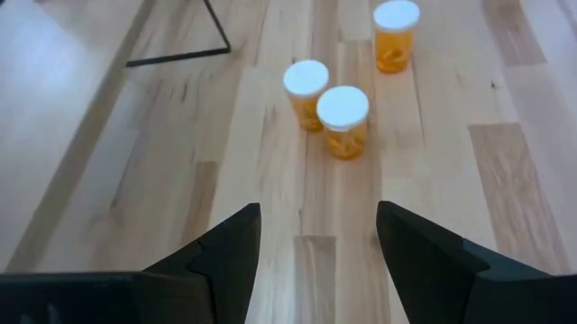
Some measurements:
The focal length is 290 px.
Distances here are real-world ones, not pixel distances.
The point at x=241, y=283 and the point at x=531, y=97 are 34.9 centimetres apart.
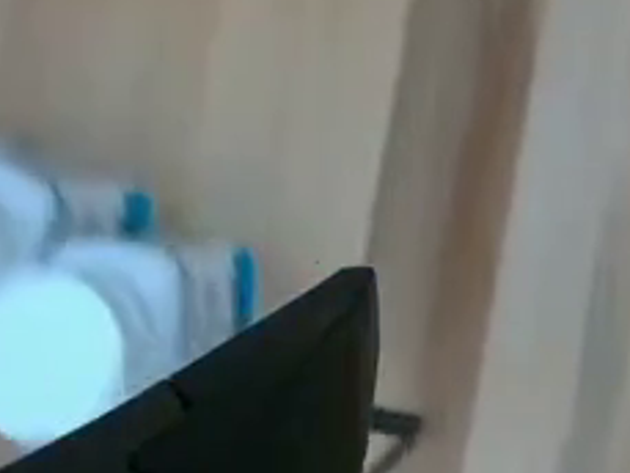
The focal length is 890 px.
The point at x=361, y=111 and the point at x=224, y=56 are 4.9 centimetres apart.
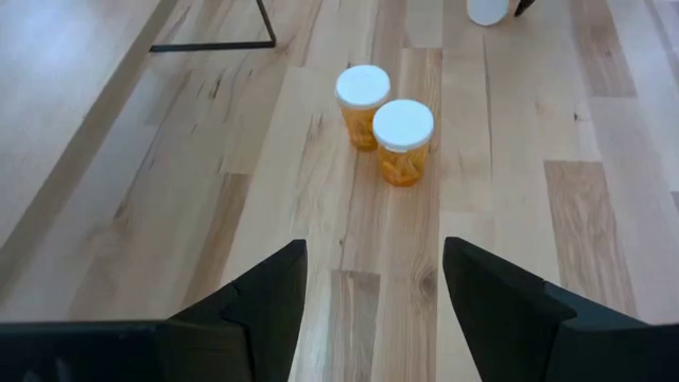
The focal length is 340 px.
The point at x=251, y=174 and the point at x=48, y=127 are 16.6 centimetres apart.
